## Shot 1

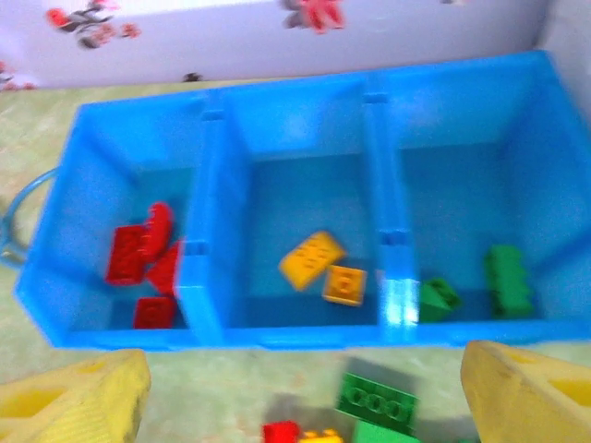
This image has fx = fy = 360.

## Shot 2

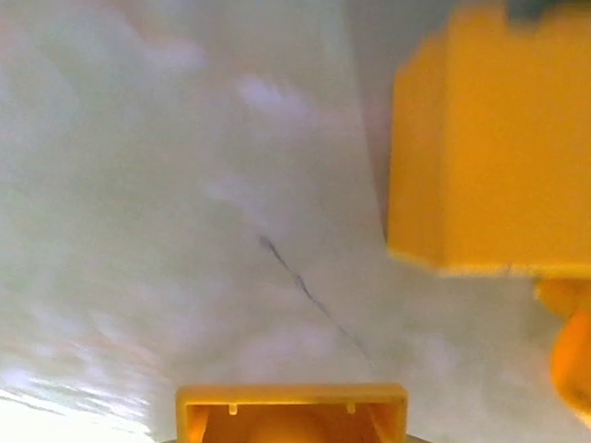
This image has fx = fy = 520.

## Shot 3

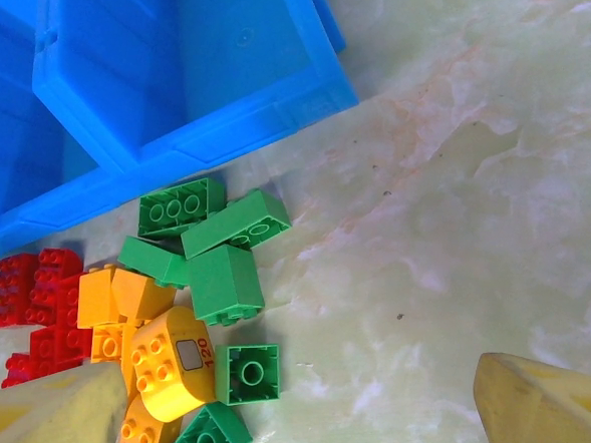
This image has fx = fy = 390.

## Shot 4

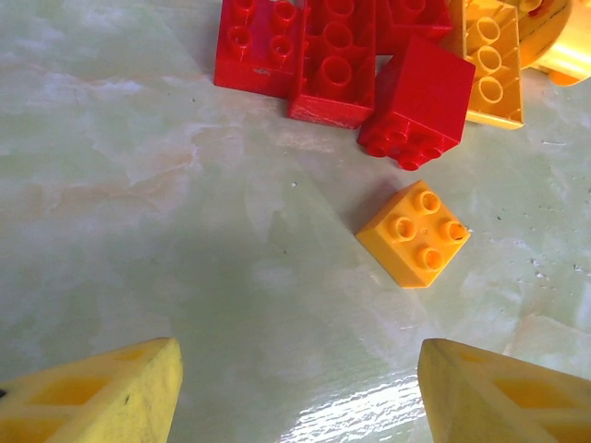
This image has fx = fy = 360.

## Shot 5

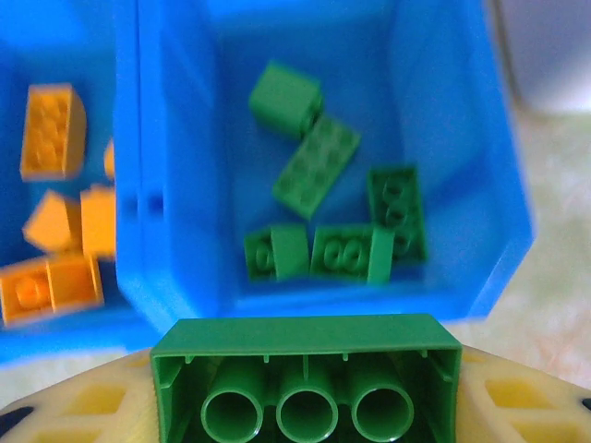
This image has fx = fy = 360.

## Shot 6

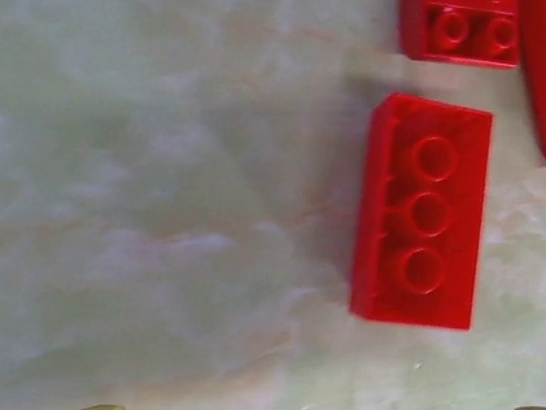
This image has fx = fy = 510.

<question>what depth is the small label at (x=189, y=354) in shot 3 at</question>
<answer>I'd say 23.6 centimeters.</answer>
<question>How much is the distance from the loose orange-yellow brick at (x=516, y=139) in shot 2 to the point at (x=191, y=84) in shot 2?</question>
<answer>Close to 6.4 centimeters.</answer>
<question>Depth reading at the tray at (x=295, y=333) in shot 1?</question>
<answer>I'd say 29.7 centimeters.</answer>
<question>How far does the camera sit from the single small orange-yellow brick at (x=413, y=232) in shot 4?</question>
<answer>I'd say 13.8 centimeters.</answer>
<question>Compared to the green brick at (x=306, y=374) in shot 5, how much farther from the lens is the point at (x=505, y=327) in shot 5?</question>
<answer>16.4 centimeters more distance.</answer>
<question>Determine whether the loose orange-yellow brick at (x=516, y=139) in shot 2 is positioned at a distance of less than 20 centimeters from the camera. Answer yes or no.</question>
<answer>Yes</answer>
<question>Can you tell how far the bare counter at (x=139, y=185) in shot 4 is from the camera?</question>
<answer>I'd estimate 13.8 centimeters.</answer>
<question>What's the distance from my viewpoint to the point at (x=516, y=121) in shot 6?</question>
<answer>Roughly 17.1 centimeters from the viewpoint.</answer>
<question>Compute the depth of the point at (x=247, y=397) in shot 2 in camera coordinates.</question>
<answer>I'd estimate 7.3 centimeters.</answer>
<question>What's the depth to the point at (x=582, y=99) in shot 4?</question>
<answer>Somewhere near 20.9 centimeters.</answer>
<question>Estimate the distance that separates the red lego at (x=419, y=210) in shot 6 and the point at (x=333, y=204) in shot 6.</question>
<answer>That's roughly 2.8 centimeters.</answer>
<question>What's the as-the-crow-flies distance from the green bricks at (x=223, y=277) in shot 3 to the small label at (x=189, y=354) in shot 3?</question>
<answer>About 5.3 centimeters apart.</answer>
